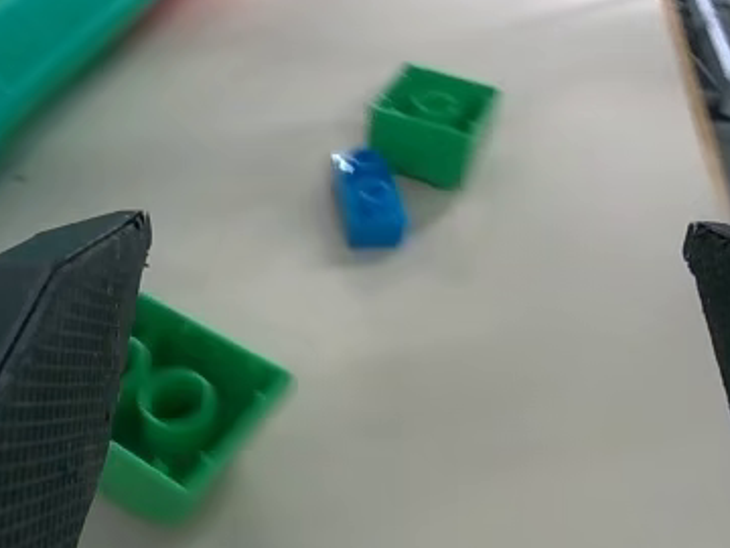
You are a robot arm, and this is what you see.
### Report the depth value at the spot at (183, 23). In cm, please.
30.8cm

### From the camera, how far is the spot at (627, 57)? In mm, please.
316mm

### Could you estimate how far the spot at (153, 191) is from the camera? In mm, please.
231mm

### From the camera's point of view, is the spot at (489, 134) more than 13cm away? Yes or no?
yes

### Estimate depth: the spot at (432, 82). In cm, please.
25.1cm

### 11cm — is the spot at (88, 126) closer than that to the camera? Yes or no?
no

